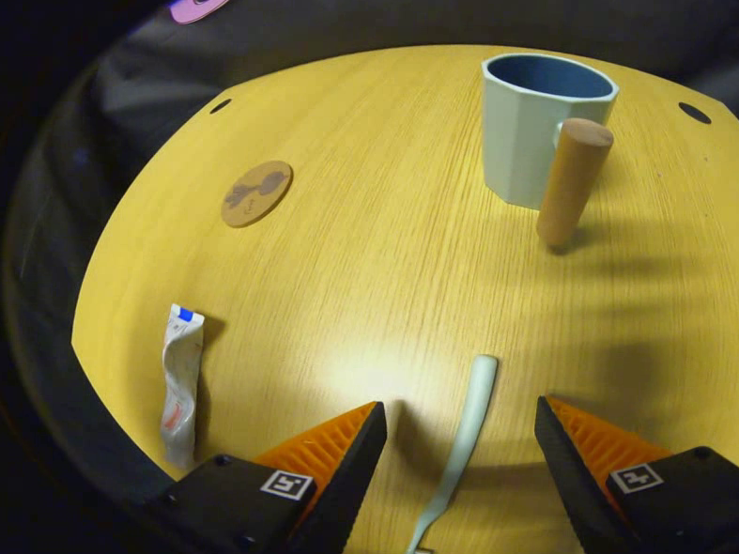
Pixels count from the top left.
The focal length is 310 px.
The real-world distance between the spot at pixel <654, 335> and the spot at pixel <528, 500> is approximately 14.0 cm.
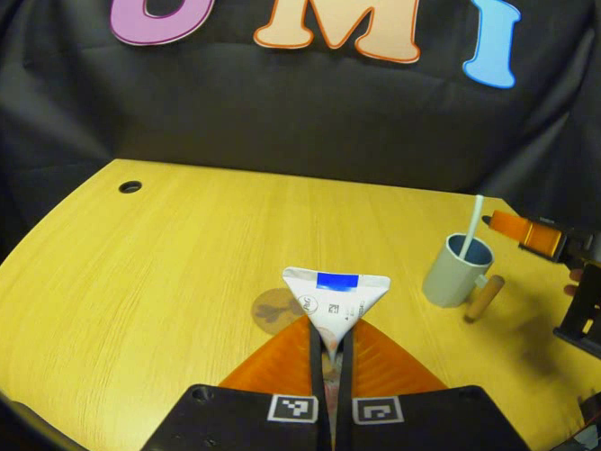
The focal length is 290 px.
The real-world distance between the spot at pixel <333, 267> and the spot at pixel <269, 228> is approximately 13.9 cm.
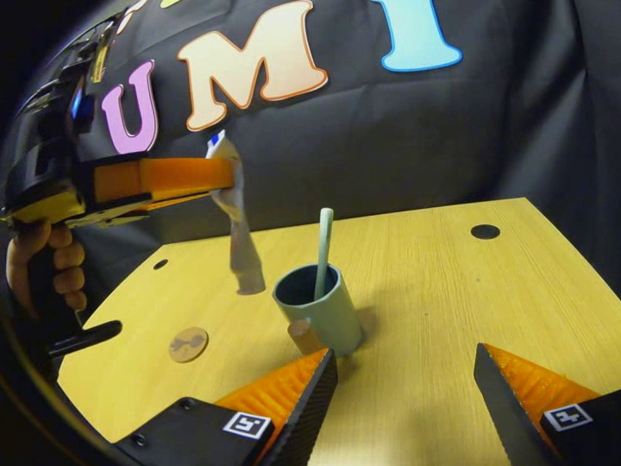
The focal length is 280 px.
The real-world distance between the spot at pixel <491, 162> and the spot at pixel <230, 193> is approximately 57.0 cm.
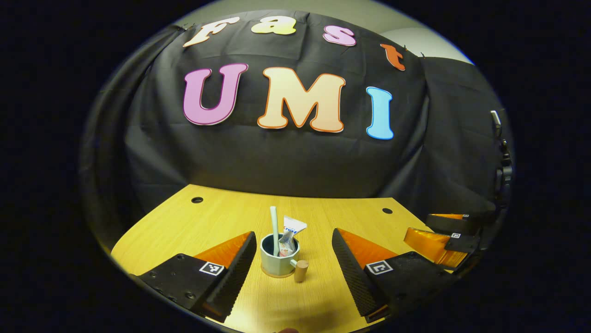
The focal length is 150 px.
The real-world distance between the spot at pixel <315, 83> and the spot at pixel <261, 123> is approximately 27.6 cm.
